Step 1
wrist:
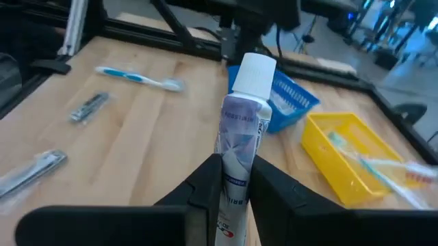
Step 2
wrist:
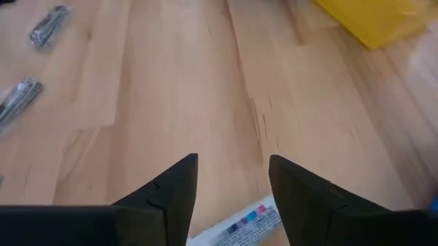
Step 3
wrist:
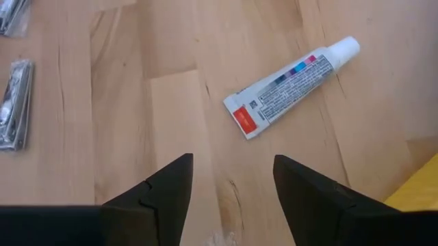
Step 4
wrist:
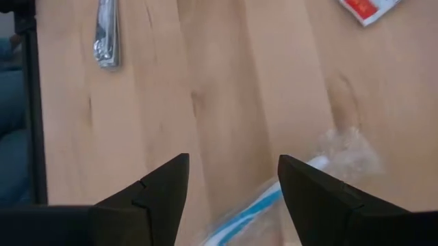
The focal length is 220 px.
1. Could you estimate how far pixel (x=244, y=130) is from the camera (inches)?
about 6.1in
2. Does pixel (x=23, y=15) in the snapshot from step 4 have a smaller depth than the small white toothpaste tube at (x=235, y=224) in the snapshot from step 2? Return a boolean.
false
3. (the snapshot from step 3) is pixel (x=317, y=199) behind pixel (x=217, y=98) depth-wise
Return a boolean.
false
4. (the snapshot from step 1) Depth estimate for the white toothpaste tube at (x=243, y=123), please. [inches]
about 3.6in
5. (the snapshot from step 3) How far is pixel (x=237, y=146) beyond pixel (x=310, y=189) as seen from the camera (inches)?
about 3.7in
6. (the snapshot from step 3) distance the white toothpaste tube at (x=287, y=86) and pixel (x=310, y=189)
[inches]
about 3.9in
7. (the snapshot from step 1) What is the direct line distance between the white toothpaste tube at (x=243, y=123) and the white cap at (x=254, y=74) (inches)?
about 1.1in
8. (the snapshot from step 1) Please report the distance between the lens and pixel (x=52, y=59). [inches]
about 17.0in
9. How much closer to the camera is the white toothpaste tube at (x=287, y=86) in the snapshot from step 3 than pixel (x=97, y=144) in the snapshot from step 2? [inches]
2.3in
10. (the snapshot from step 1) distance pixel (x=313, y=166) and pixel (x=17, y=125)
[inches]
about 16.9in
